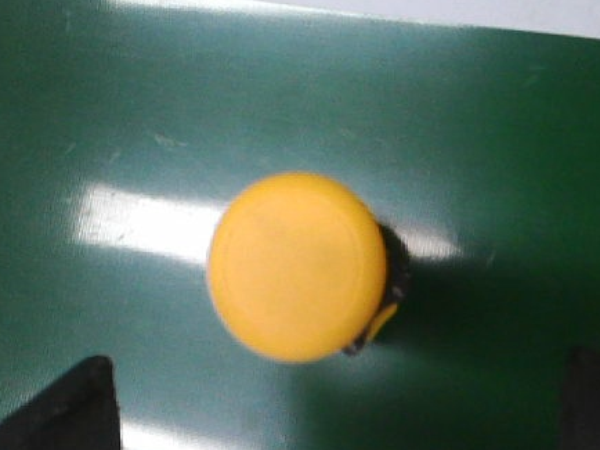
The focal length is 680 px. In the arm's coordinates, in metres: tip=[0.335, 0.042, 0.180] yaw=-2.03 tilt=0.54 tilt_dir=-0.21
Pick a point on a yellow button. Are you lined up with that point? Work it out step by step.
Yellow button: at (296, 269)
Spot straight below the gripper: (395, 372)
Error right in the picture ≈ -0.011 m
Error up in the picture ≈ 0.025 m
Picture right, in the arm's axes = (cos(yaw), sin(yaw)) = (cos(-2.03), sin(-2.03)) = (-0.443, -0.896)
Picture up, in the arm's axes = (-sin(yaw), cos(yaw)) = (0.896, -0.443)
Move = error right · picture right + error up · picture up = -0.011 · (-0.443, -0.896) + 0.025 · (0.896, -0.443) = (0.027, -0.001) m
Goal = tip + move = (0.335, 0.042) + (0.027, -0.001) = (0.362, 0.041) m
Distance to move = √(0.027² + (-0.001)²) = 0.027 m
Lined up (within 0.02 m)? 0.027 ≥ 0.02, so no
